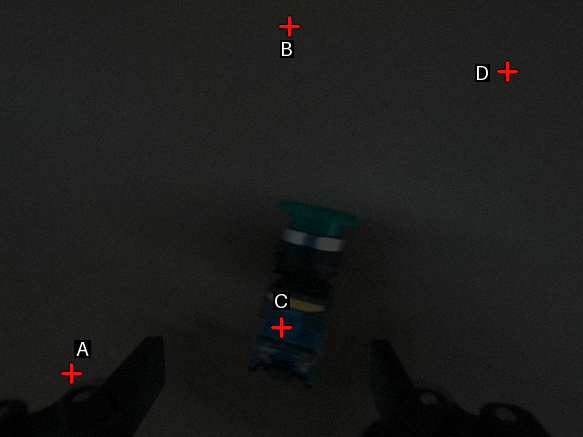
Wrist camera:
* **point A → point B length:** 9.2 in
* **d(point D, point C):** 6.3 in
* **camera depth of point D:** 6.6 in
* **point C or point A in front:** Point C
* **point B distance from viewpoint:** 7.2 in
